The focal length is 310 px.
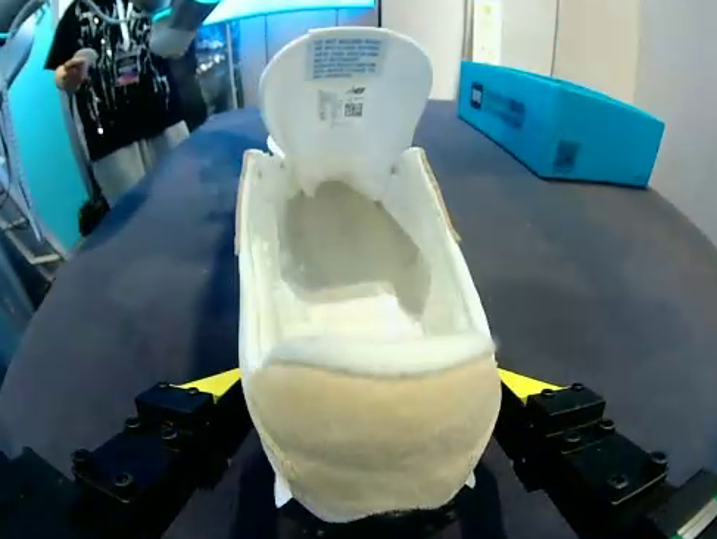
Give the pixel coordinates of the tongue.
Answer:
(346,83)

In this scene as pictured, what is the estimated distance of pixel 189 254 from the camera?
264 mm

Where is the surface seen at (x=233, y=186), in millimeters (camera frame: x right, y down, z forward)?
(-163, -106, 369)

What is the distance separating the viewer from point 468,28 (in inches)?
60.80

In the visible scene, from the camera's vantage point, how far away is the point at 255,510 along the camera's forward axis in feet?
0.37

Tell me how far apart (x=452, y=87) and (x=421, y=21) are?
53.8cm

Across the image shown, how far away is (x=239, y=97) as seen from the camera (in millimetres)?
1750

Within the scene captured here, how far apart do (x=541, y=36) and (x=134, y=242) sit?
2.71m

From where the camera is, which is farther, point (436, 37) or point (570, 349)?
point (436, 37)

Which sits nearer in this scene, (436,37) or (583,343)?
(583,343)

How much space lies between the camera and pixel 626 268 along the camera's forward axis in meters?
0.23

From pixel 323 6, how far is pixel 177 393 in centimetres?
187.8

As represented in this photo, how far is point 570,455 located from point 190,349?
212 millimetres

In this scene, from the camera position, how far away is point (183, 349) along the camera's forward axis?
18.4cm

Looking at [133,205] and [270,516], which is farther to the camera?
[133,205]

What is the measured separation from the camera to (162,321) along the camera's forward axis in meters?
0.20

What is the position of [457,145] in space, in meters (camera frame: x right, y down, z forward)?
(0.164, -0.208, 0.471)

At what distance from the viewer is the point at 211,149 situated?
0.50 m
